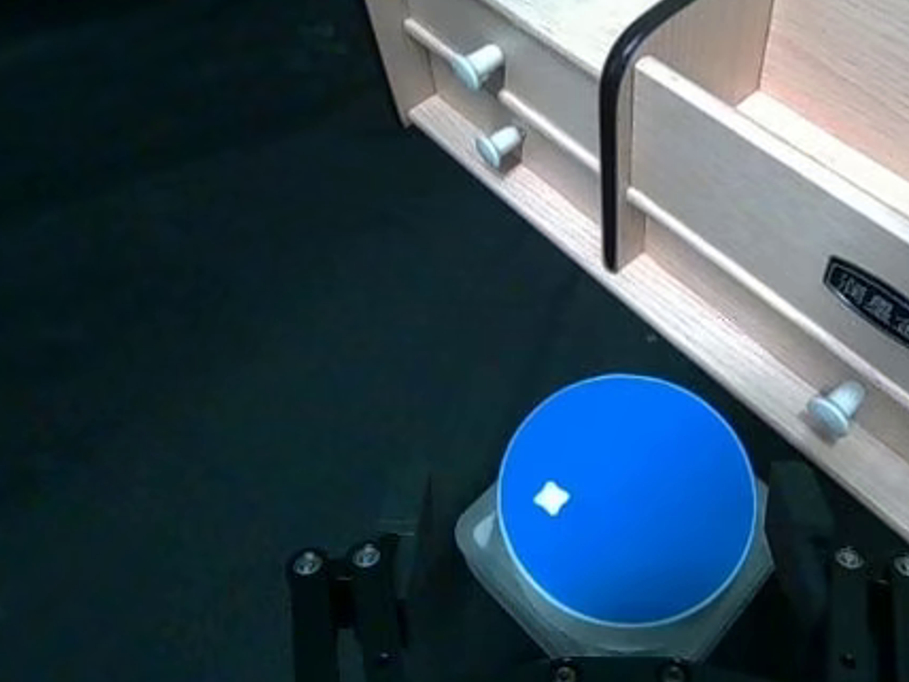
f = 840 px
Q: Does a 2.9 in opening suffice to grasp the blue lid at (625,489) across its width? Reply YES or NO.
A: YES
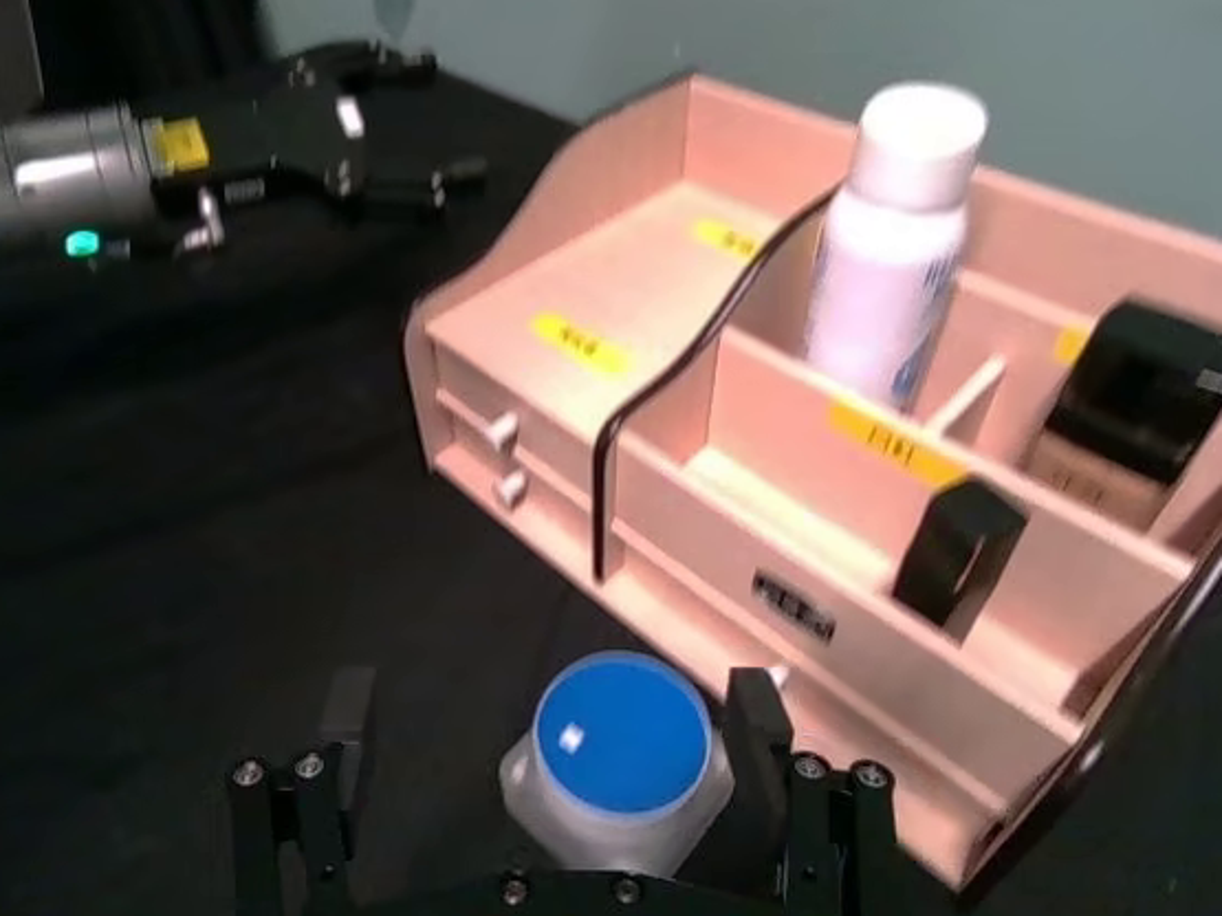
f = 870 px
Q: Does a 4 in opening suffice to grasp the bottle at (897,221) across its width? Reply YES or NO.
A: YES
